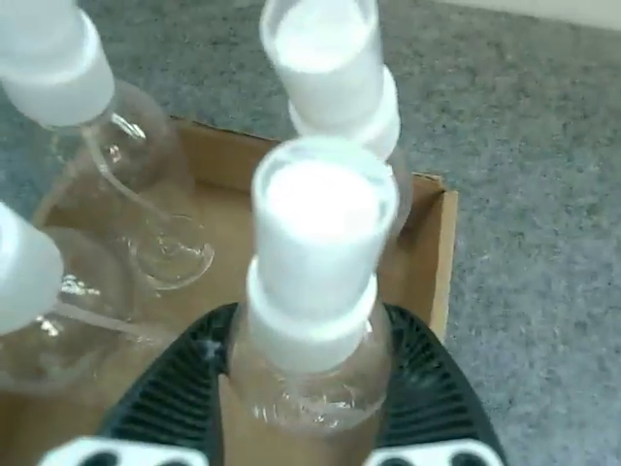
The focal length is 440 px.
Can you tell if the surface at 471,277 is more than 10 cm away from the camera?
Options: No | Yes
Yes
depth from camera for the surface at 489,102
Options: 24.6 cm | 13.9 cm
24.6 cm
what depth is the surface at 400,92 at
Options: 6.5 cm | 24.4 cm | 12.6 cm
24.4 cm
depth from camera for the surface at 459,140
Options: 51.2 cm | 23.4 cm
23.4 cm
